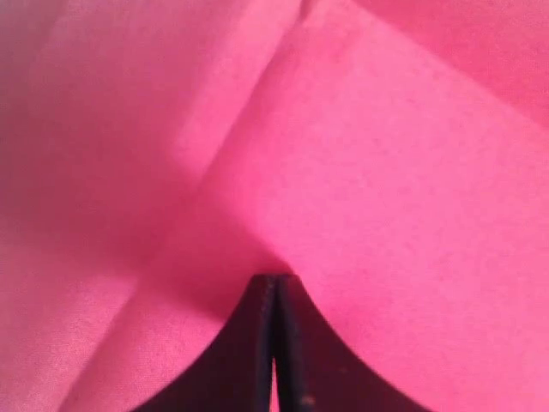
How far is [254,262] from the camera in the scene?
0.119 meters

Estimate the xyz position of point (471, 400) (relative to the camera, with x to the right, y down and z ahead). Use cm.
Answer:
(5.7, 6.0, 12.2)

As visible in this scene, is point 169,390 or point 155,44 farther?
point 155,44

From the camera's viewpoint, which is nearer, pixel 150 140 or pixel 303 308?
pixel 303 308

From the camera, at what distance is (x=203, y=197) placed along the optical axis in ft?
0.384

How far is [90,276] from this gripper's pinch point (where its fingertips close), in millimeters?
54

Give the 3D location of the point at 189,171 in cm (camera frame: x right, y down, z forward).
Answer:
(-2.3, -0.5, 11.6)

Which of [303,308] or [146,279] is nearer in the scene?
[303,308]

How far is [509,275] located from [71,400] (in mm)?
131

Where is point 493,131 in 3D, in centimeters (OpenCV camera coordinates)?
(5.8, -1.5, 11.2)

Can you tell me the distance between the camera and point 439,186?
115 mm

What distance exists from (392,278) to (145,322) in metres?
0.071

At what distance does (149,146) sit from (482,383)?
11.5 cm

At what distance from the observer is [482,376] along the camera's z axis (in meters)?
0.121

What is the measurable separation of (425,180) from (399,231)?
0.050 feet

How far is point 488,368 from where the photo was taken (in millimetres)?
120

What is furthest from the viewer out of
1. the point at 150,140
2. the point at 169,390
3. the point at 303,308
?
the point at 150,140

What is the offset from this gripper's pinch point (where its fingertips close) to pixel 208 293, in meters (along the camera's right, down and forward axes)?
(-0.020, -0.004, 0.000)

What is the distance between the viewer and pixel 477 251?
0.117m

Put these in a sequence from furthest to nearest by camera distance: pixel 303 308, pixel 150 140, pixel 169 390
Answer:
pixel 150 140, pixel 303 308, pixel 169 390

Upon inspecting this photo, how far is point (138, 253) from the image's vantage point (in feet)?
0.393

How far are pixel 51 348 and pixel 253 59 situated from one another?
10.1 cm

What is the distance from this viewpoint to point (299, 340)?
83 mm

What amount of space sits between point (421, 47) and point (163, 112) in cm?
7.0

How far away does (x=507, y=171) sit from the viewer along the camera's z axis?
114mm

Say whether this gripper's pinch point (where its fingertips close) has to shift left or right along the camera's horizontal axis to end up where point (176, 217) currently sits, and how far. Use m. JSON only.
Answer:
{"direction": "left", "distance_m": 0.028}

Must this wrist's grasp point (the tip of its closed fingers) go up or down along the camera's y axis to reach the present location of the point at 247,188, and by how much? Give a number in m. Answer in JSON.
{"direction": "up", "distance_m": 0.034}
